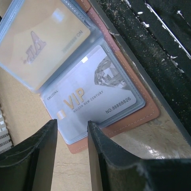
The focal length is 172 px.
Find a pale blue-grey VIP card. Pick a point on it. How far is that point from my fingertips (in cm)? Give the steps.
Where the fingertips would meet: pixel (71, 125), depth ~ 14.8 cm
Pale blue-grey VIP card: pixel (92, 93), depth ~ 14.6 cm
Ahead = object depth - fingertip depth = 14.6 - 14.8 = -0.2 cm
Right of the fingertips ~ 1.8 cm
Down from the fingertips ~ -2.7 cm
Distance = sqrt(ahead**2 + right**2 + down**2) = sqrt((-0.2)**2 + 1.8**2 + (-2.7)**2) = 3.3 cm
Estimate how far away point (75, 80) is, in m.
0.15
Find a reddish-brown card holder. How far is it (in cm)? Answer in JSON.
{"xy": [138, 119], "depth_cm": 13.6}
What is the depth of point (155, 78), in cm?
12.8
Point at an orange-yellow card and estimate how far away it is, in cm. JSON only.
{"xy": [37, 39], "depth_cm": 14.8}
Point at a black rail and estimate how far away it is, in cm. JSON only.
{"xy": [188, 79], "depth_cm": 11.1}
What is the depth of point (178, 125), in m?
0.13
